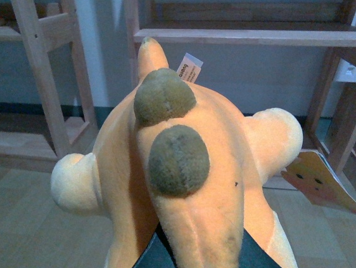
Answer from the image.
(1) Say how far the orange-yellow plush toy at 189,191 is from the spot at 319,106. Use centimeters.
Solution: About 112.2 centimeters, straight-line.
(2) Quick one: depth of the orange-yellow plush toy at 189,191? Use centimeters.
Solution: The depth is 6.8 centimeters.
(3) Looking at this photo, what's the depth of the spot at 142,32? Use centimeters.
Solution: Somewhere near 67.8 centimeters.
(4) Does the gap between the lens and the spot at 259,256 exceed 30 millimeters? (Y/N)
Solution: Y
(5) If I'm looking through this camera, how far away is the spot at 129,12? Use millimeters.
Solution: The spot at 129,12 sits about 664 millimeters away.
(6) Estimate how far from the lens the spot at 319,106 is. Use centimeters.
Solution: I'd estimate 102.8 centimeters.
